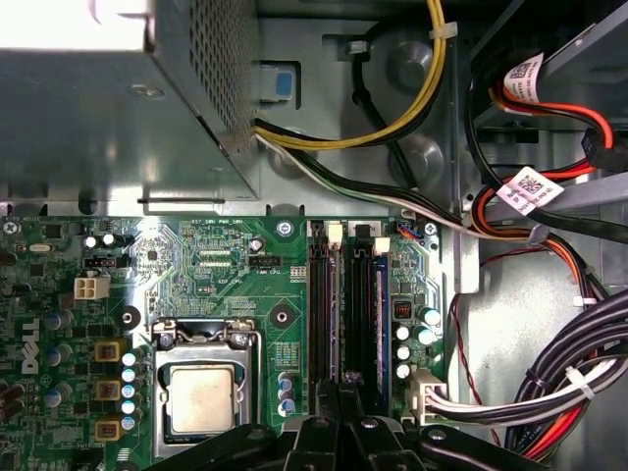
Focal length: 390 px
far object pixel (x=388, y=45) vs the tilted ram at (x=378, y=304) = pixel (x=388, y=45)
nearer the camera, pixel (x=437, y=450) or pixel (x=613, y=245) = pixel (x=437, y=450)
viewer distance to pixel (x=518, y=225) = 7.2 inches
